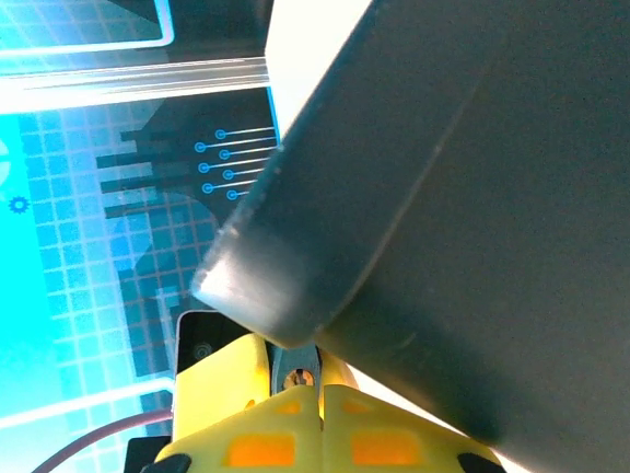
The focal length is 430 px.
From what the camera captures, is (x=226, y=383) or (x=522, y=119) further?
(x=226, y=383)

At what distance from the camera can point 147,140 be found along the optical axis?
0.734m

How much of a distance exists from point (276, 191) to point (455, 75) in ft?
0.089

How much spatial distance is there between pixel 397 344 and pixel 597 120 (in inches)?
1.60

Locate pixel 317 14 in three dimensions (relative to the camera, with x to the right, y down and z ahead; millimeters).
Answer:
(3, -216, 421)

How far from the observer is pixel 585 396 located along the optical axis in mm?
62

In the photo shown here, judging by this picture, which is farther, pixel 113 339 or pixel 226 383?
pixel 113 339

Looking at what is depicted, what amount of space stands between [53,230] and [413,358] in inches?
30.07

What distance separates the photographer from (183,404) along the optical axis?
118 mm

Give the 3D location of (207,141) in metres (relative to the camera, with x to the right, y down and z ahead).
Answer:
(-0.189, -0.166, 0.756)

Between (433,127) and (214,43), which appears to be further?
(214,43)

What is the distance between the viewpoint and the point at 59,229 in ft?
2.264

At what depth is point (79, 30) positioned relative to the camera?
60.0 centimetres

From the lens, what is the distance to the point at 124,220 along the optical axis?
712 mm

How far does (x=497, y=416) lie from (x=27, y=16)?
0.709 m

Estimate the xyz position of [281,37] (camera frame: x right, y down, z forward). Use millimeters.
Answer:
(-45, -267, 580)

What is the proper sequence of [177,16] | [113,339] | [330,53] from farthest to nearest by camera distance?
[113,339] > [177,16] > [330,53]

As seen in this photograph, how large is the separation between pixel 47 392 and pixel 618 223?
0.789 meters

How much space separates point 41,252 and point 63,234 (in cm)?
4.3

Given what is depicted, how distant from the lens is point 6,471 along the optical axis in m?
0.627

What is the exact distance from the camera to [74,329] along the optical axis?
0.675m

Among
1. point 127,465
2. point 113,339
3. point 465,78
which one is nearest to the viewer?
point 465,78

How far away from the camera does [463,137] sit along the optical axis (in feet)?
0.184
